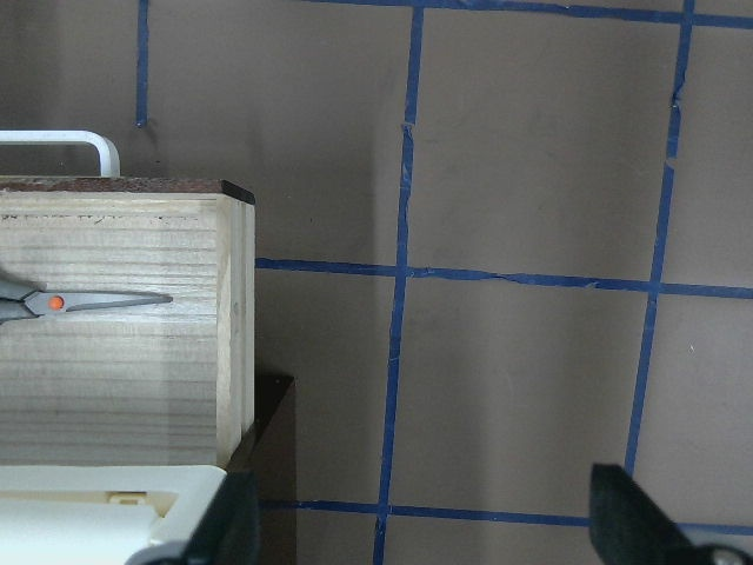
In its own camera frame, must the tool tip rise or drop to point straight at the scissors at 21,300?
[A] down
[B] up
[B] up
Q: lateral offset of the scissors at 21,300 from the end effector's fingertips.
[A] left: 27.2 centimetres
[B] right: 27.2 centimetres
[A] left: 27.2 centimetres
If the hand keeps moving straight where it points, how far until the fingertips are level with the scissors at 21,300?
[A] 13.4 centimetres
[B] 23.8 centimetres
[B] 23.8 centimetres
